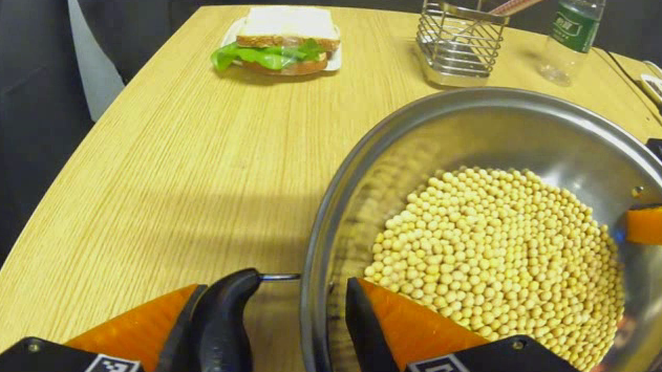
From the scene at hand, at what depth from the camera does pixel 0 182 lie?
0.399m

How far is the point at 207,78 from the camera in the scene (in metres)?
0.301

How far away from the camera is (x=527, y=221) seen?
203mm

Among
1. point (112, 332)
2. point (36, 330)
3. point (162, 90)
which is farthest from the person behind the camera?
point (162, 90)

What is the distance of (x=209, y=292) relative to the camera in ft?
0.411

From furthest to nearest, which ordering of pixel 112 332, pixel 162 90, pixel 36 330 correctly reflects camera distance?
pixel 162 90, pixel 36 330, pixel 112 332

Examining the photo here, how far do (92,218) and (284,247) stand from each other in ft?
0.433

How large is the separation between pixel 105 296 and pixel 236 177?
0.415 feet

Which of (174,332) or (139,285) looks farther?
(139,285)

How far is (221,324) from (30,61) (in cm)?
63.2

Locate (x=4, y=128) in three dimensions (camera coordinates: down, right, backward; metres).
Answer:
(-0.087, -0.572, -0.376)

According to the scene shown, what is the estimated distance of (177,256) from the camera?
181 millimetres

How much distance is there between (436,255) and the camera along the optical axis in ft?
0.596

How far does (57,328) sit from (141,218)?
10.3 centimetres

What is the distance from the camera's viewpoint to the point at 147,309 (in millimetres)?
108

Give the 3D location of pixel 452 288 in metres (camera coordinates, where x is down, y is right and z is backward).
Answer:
(0.065, 0.068, -0.168)

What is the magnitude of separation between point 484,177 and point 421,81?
160 mm

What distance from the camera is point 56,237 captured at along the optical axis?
6.65 inches

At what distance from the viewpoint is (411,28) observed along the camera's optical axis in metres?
0.428

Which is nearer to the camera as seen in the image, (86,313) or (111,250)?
(86,313)

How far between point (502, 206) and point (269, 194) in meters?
0.159

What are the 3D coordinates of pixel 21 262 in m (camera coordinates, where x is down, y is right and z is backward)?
(0.073, -0.200, -0.149)

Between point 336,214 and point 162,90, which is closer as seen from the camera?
point 336,214
